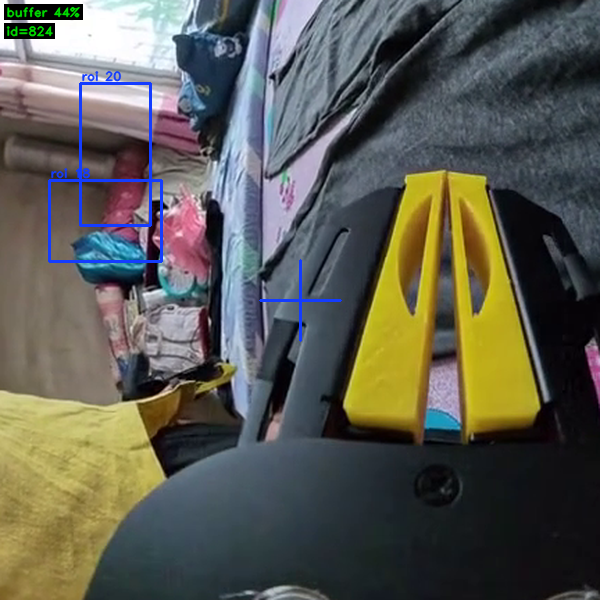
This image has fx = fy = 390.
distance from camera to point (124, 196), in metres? 2.945 m
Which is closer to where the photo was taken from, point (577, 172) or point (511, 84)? point (577, 172)
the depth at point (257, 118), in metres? 1.096 m
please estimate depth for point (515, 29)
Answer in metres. 0.207 m
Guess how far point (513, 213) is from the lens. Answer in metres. 0.085 m
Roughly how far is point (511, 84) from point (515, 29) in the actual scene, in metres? 0.047 m
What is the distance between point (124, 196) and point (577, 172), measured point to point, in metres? 3.240 m
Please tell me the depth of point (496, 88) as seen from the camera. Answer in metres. 0.234 m
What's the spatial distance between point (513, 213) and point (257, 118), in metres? 1.145 m
